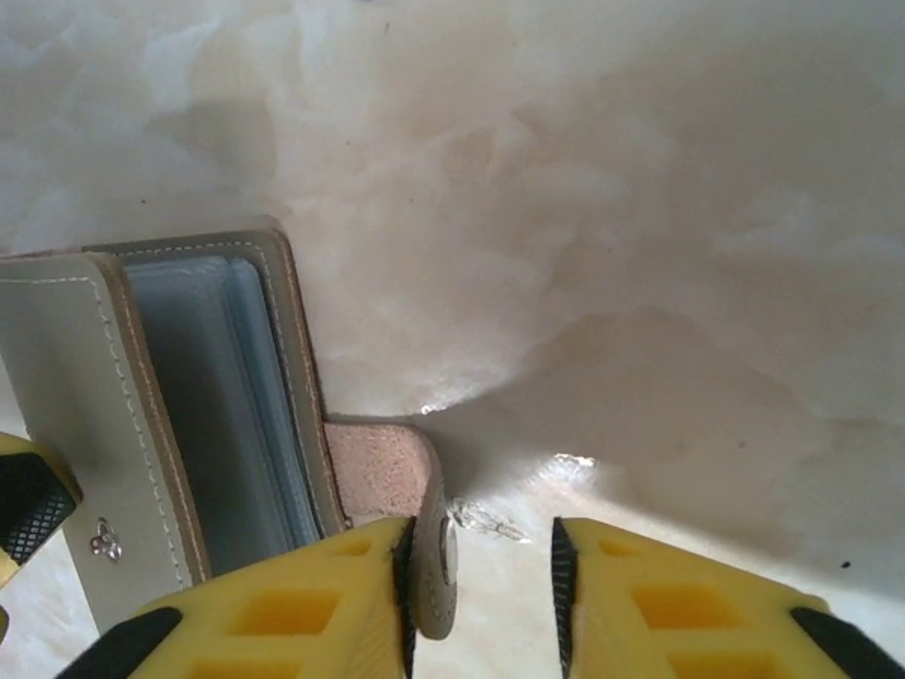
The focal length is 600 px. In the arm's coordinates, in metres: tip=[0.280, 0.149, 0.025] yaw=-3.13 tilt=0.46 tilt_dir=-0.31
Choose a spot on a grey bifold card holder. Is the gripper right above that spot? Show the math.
Grey bifold card holder: at (131, 368)
Going straight down, the gripper lands at: (526, 489)
Offset right in the picture ≈ -0.052 m
Offset up in the picture ≈ 0.028 m
Picture right, in the arm's axes = (cos(yaw), sin(yaw)) = (cos(-3.13), sin(-3.13)) = (-1.000, -0.012)
Picture up, in the arm's axes = (-sin(yaw), cos(yaw)) = (0.012, -1.000)
Move = offset right * picture right + offset up * picture up = -0.052 * (-1.000, -0.012) + 0.028 * (0.012, -1.000) = (0.052, -0.027) m
Goal = tip + move = (0.280, 0.149) + (0.052, -0.027) = (0.332, 0.122) m
Distance to move = sqrt(0.052^2 + (-0.027)^2) = 0.059 m
Lined up (within 0.02 m)? 0.059 >= 0.02, so no
